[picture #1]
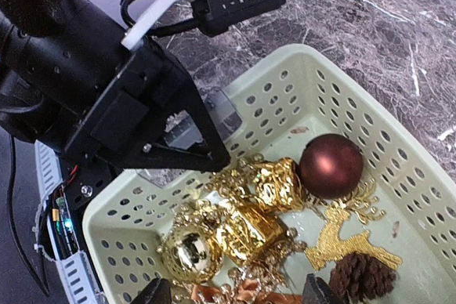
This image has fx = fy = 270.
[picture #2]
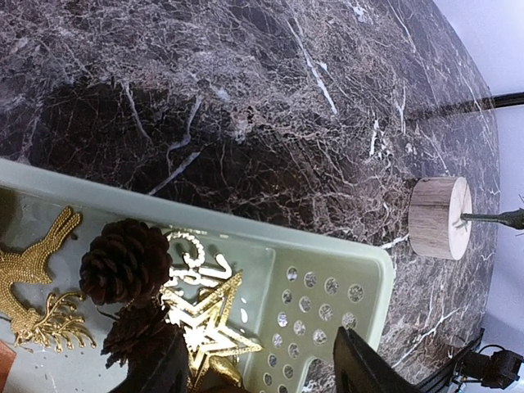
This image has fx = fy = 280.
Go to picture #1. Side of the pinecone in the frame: right.
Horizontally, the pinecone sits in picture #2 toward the left.
